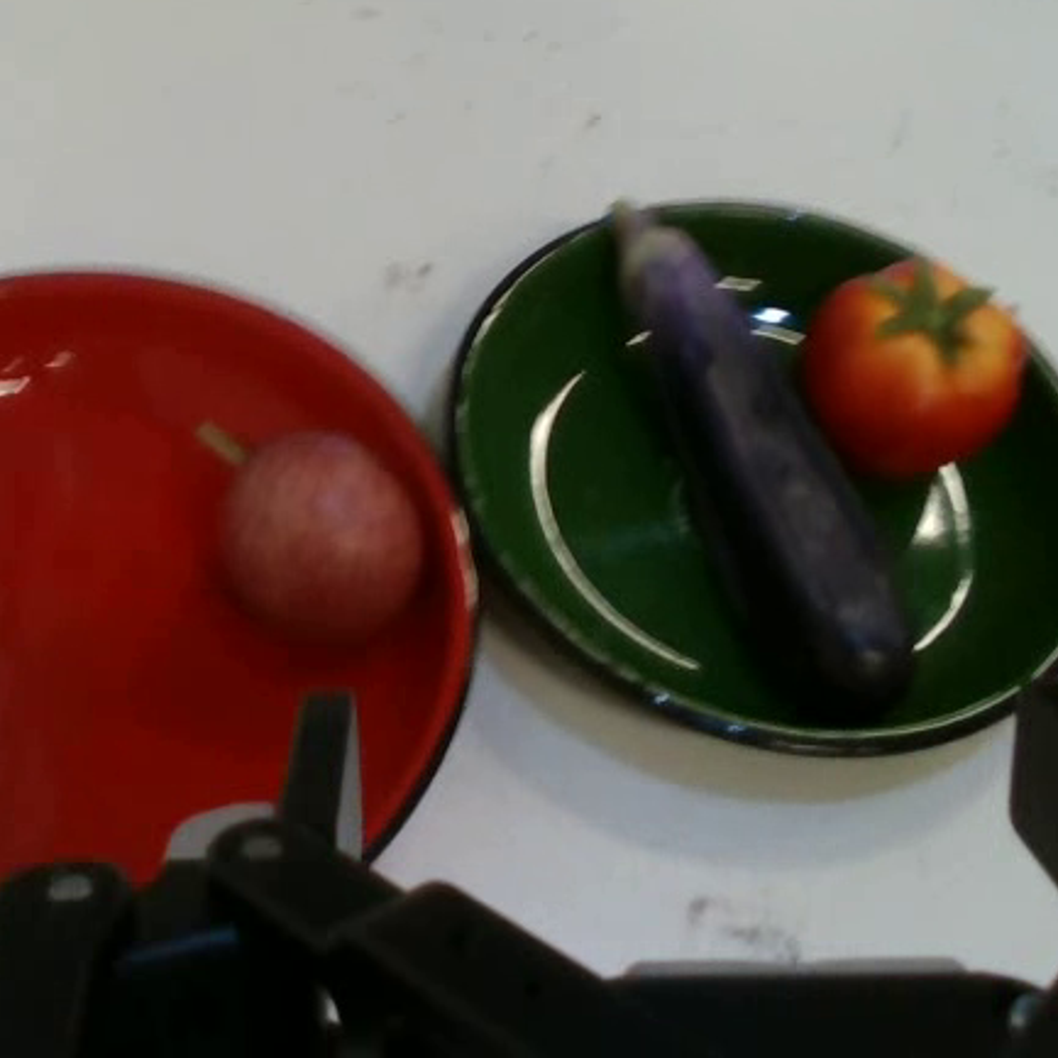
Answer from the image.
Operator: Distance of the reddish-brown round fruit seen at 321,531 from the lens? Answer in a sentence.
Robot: From the lens, the reddish-brown round fruit seen at 321,531 is about 43.8 cm away.
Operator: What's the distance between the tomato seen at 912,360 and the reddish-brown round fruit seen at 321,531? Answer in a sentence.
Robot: The tomato seen at 912,360 and the reddish-brown round fruit seen at 321,531 are 20.6 cm apart.
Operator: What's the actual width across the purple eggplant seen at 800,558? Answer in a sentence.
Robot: To grasp the purple eggplant seen at 800,558, the gripper must open about 4.7 cm.
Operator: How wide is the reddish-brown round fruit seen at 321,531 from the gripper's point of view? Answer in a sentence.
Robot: From the image, the width of the reddish-brown round fruit seen at 321,531 is estimated at 6.1 cm.
